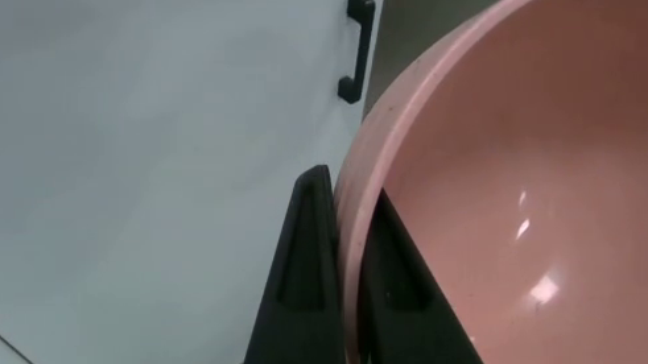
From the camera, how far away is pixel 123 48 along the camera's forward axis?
269 mm

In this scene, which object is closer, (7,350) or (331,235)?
(331,235)

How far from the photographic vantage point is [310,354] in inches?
2.68

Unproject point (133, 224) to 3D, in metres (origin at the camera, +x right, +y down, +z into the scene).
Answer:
(-0.160, 0.036, 0.356)

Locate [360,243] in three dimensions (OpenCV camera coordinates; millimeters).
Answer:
(7, 12, 83)

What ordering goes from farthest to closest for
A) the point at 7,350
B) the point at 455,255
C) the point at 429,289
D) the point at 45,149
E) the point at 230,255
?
the point at 230,255 → the point at 7,350 → the point at 45,149 → the point at 455,255 → the point at 429,289

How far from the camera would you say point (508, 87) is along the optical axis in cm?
13.1

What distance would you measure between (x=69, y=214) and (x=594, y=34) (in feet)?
1.073

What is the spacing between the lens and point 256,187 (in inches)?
17.19

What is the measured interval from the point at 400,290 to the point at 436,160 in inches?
2.64

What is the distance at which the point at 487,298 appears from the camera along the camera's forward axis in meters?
0.154

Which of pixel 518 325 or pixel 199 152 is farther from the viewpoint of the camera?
pixel 199 152

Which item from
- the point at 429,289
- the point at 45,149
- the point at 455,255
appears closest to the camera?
the point at 429,289

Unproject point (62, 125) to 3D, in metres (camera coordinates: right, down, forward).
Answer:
(-0.166, -0.036, 0.270)

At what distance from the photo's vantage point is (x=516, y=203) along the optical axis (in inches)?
6.05

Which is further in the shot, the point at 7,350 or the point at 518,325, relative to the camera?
the point at 7,350

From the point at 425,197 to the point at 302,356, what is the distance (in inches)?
3.32

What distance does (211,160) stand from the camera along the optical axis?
1.225 ft

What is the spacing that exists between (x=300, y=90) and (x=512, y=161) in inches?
10.75

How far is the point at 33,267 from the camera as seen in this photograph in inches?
12.39

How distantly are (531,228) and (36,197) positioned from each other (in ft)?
0.979

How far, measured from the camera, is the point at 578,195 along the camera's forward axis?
0.154 meters

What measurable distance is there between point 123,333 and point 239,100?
27.2cm
